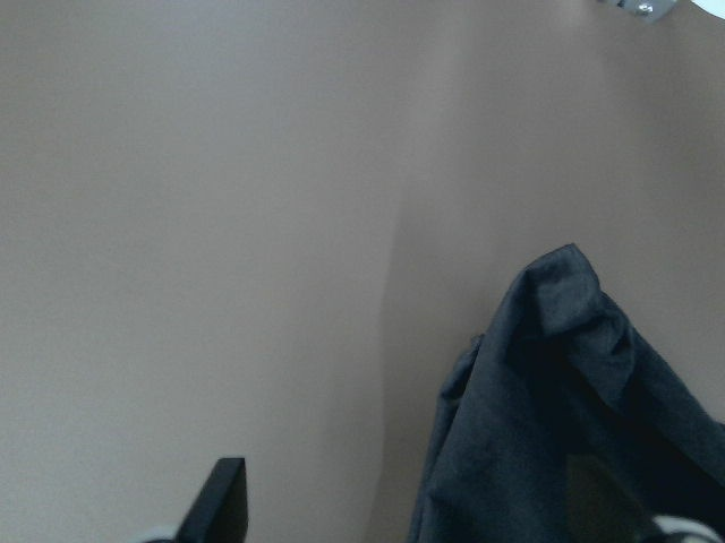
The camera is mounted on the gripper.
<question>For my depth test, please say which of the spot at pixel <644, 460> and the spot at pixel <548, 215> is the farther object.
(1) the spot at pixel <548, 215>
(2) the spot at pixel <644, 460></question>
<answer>(1)</answer>
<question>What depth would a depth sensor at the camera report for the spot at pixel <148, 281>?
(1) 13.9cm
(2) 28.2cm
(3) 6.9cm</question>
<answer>(2)</answer>
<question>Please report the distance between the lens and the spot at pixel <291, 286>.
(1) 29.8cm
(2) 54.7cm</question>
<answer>(1)</answer>
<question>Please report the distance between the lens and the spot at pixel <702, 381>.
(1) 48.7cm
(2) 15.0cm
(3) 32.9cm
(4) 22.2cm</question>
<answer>(3)</answer>
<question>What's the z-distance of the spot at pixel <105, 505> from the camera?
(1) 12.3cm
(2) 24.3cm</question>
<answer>(2)</answer>
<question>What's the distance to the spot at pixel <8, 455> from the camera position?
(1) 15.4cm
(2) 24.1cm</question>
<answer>(2)</answer>
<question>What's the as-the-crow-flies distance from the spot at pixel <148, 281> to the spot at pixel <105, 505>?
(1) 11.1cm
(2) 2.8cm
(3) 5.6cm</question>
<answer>(1)</answer>
